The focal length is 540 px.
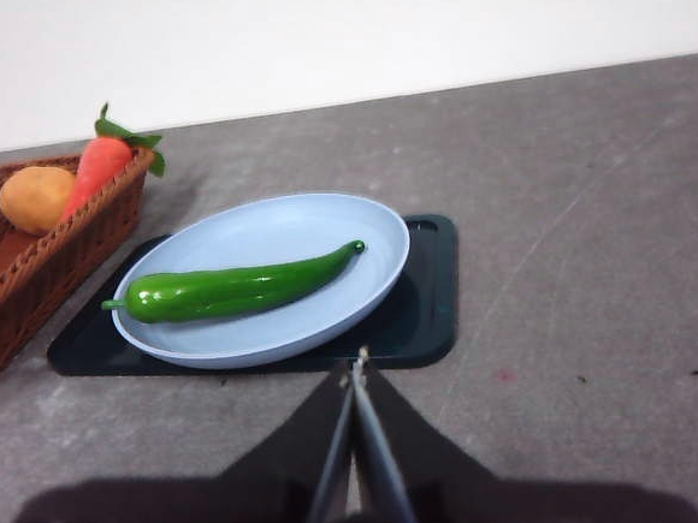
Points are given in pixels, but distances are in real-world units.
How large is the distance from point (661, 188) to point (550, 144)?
0.406 ft

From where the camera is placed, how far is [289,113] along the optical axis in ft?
2.458

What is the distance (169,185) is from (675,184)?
1.581ft

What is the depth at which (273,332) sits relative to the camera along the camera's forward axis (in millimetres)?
333

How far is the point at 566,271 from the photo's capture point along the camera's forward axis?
13.54 inches

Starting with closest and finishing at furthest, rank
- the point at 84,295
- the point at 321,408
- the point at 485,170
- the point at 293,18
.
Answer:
the point at 321,408, the point at 84,295, the point at 485,170, the point at 293,18

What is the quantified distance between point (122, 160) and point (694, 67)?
24.24 inches

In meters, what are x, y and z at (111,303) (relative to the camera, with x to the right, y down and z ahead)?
(-0.147, 0.026, 0.338)

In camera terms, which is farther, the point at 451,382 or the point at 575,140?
the point at 575,140

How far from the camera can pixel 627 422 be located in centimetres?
24.3

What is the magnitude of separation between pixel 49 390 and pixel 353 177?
0.314 metres

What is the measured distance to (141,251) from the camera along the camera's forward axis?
460 mm

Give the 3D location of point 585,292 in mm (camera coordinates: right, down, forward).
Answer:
(141, 19, 322)

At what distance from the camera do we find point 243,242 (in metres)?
0.433

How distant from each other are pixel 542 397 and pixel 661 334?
0.252 feet

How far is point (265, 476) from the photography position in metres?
0.078

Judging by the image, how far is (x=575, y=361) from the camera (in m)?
0.279

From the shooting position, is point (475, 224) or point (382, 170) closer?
point (475, 224)

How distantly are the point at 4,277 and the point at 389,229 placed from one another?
24.6 cm

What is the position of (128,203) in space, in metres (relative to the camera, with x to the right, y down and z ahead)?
(-0.194, -0.051, 0.480)

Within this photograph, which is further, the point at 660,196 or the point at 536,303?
the point at 660,196

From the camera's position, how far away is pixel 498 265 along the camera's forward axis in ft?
1.191

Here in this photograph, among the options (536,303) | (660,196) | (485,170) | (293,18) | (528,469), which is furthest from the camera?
(293,18)
